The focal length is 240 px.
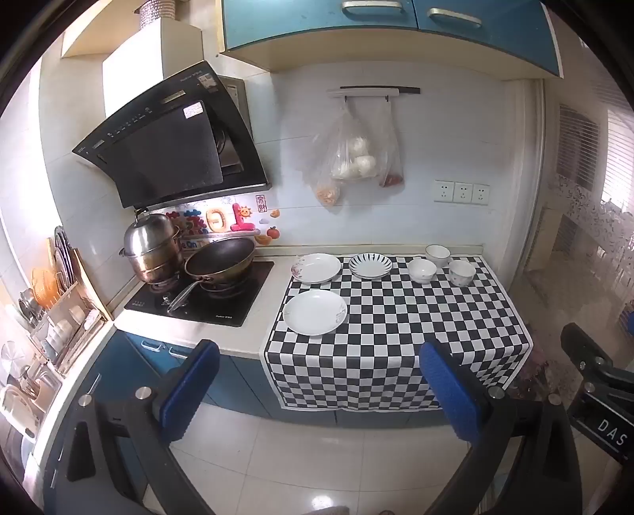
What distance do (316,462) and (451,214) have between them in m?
1.231

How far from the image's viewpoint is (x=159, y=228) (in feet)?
2.628

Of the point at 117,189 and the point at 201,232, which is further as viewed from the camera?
the point at 201,232

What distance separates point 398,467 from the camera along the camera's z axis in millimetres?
787

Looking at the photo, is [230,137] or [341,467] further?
[341,467]

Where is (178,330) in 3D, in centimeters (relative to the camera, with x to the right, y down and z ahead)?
(-48.1, 21.6, 70.6)

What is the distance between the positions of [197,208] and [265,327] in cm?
65.5

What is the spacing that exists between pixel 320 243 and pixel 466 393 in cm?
94.5

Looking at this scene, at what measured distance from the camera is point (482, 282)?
29.76 inches

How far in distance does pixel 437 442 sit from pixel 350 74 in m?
1.583

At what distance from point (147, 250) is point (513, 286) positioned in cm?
146.2

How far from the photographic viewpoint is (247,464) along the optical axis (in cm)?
84.8

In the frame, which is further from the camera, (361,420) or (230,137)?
(361,420)

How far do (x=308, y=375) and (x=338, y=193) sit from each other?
617 millimetres

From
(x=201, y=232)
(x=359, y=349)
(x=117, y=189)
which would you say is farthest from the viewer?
(x=201, y=232)

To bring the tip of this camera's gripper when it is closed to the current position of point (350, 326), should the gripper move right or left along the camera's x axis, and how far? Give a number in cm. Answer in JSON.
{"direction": "right", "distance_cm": 8.8}

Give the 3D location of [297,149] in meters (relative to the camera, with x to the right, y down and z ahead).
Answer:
(-0.081, -0.423, 0.793)

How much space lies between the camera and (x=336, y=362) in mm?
589

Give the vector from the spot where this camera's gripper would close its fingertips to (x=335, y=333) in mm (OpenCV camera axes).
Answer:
(44, 148, 528)

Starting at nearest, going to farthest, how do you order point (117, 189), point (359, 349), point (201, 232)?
point (359, 349)
point (117, 189)
point (201, 232)

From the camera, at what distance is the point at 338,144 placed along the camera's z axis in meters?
0.691

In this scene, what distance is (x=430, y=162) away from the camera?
740 millimetres

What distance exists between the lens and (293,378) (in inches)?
25.57

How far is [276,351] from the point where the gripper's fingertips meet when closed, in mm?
539

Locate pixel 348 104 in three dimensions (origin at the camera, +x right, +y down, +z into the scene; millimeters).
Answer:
(92, -534, 665)

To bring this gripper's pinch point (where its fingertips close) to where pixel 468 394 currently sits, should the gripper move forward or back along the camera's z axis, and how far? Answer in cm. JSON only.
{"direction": "back", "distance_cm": 5.8}

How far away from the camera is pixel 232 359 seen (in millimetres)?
674
